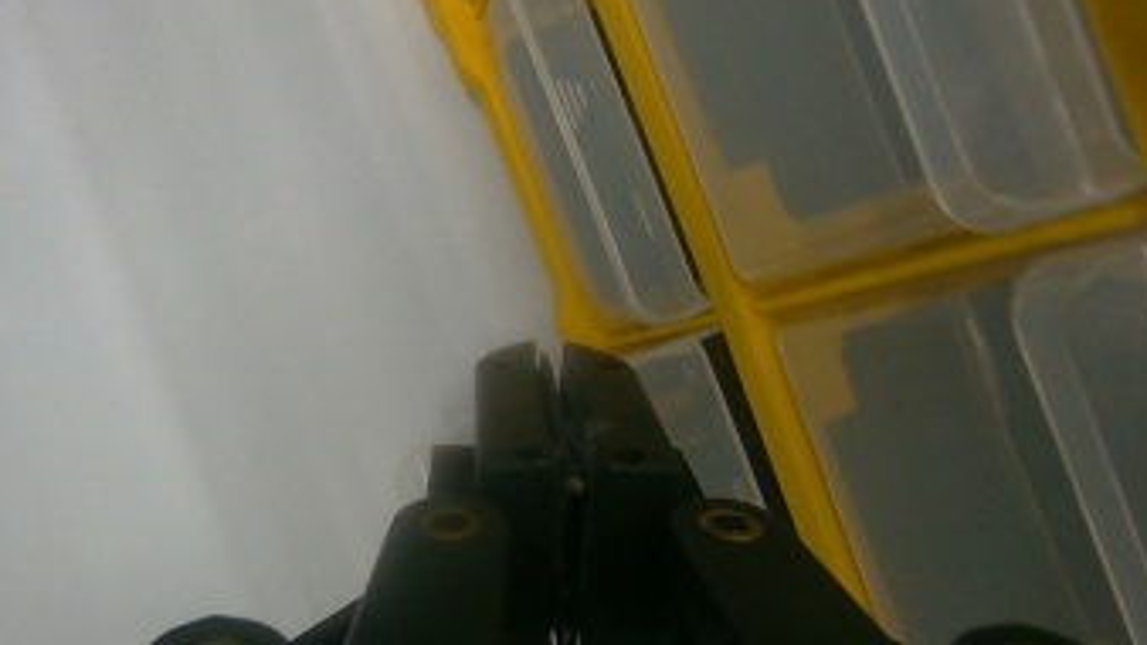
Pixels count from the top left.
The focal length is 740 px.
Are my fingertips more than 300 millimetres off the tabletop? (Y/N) N
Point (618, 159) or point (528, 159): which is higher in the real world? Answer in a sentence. It's point (618, 159).
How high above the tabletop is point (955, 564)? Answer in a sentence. Its height is 123 millimetres.
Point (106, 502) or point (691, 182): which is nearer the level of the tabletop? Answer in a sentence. It's point (106, 502).
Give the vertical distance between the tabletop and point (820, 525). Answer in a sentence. Its height is 120 millimetres.
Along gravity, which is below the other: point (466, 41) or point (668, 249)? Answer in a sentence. It's point (466, 41).
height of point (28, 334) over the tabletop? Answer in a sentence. Its height is 0 millimetres.
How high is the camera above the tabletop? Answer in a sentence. The camera is at 269 millimetres.
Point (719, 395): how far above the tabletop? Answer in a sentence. It's 99 millimetres up.
